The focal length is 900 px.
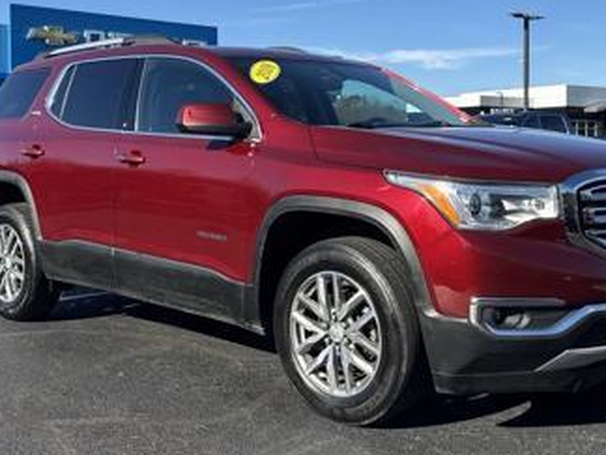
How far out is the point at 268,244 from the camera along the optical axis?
4534 millimetres

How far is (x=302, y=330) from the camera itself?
4438 millimetres

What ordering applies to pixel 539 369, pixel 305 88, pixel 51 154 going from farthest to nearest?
1. pixel 51 154
2. pixel 305 88
3. pixel 539 369

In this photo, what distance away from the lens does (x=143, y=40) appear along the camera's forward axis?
18.9 ft

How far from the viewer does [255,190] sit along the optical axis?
4.55 metres

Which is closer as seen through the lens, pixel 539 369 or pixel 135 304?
pixel 539 369

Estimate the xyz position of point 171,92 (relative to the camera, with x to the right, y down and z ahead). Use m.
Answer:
(-0.79, -0.80, 5.31)

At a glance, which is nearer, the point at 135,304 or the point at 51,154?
the point at 51,154

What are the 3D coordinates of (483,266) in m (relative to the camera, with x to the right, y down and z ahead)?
(0.75, 0.16, 3.73)

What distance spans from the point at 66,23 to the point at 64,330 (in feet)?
110

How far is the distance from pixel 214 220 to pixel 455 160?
4.83ft

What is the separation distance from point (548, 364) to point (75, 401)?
2.46m

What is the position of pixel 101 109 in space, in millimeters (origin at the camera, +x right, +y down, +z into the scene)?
(-1298, -762, 5767)

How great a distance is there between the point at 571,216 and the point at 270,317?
5.56 feet

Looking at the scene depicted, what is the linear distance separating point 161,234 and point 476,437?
207 cm

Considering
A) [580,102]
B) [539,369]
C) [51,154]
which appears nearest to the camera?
[539,369]

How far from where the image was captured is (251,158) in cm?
461

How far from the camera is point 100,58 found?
5.97m

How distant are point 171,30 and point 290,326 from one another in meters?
37.6

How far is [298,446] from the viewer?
4106 mm

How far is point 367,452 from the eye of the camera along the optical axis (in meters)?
4.02

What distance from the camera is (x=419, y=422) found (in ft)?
14.4

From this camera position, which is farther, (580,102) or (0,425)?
(580,102)
